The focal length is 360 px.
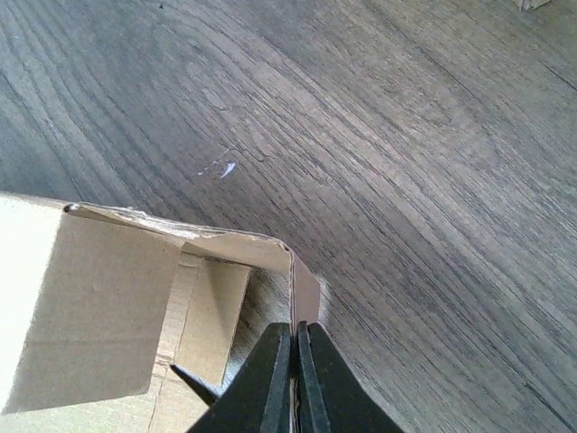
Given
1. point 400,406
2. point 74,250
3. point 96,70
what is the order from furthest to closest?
point 96,70 > point 400,406 > point 74,250

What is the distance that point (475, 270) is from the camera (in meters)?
0.182

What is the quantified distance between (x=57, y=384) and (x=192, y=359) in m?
0.085

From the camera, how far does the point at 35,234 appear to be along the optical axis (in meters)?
0.101

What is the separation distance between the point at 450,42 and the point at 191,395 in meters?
0.255

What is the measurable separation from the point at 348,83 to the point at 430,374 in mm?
171

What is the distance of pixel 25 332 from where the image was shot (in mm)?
95

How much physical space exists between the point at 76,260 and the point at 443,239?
16.8 centimetres

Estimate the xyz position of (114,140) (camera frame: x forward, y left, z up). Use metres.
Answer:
(0.230, 0.114, 0.050)

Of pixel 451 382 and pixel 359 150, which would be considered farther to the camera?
pixel 359 150

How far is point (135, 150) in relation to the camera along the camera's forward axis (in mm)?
226

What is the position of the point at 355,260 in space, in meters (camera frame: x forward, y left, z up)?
(0.191, -0.036, -0.024)

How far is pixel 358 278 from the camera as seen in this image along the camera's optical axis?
188 mm

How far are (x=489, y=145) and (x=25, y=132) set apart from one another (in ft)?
0.977

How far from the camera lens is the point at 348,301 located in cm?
18.6

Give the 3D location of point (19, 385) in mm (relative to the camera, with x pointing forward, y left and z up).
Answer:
(93, 71, -45)

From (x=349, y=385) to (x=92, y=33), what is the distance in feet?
0.980

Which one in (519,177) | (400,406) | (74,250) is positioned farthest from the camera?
(519,177)

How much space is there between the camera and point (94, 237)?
0.107 meters

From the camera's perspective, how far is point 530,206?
188 millimetres

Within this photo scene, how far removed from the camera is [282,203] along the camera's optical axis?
0.205m

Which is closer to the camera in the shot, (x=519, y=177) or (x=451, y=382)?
(x=451, y=382)

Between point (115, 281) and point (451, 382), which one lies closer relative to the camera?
point (115, 281)
